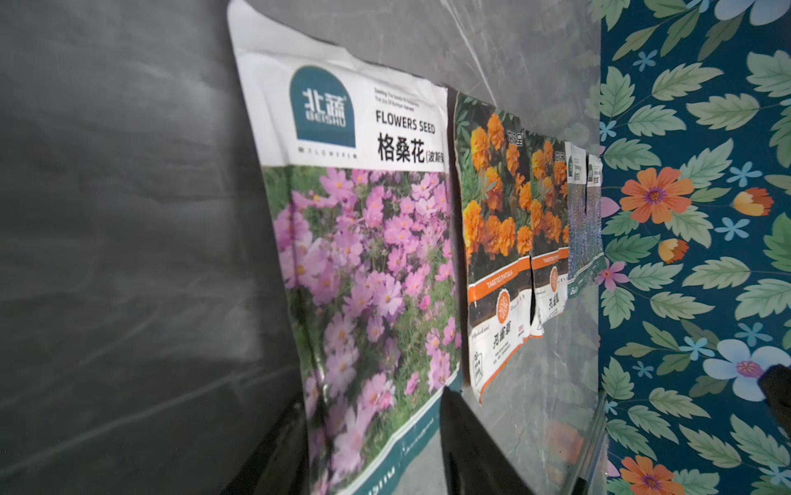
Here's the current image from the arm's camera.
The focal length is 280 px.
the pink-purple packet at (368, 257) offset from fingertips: Left 0.6 cm, up 3.5 cm, forward 3.5 cm
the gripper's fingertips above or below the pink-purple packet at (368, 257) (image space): Below
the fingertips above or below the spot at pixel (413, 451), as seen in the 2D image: Above
